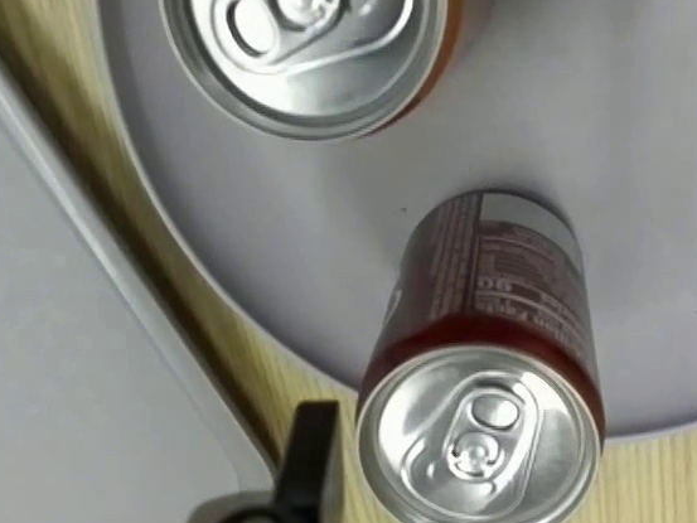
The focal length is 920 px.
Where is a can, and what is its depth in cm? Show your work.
Location: (478, 400)
Edge pixels: (367, 369), (596, 369)
Size in pixels = 596 - 367 = 229 px
Physical size ≈ 5.1 cm
Distance = focal length · physical size / size in pixels = 920 · 5.1 / 229 = 20.5 cm
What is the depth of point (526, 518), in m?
0.21
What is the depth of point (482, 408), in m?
0.20
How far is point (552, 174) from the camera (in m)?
0.28
